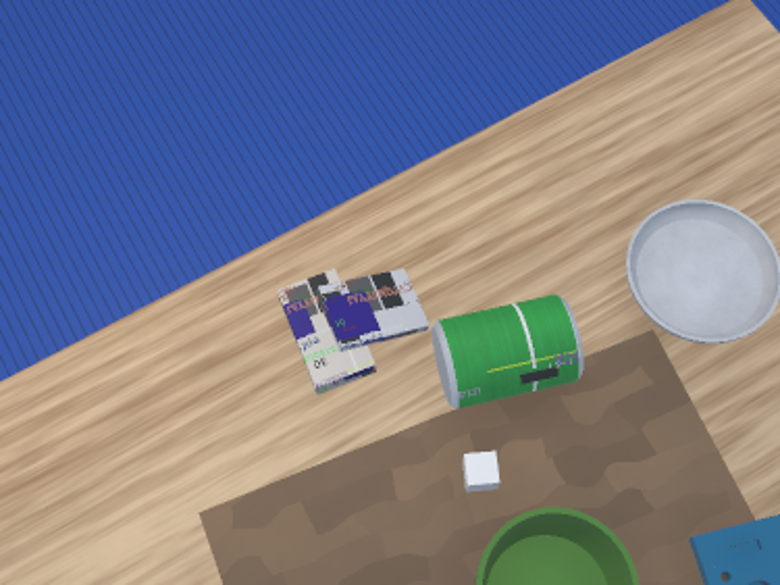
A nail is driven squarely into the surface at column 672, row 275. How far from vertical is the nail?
0°
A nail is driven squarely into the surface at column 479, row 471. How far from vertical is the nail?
1°
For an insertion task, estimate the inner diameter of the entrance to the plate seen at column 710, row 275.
13 centimetres
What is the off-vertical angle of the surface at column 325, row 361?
90°
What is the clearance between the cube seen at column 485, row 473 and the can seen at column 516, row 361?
4 centimetres
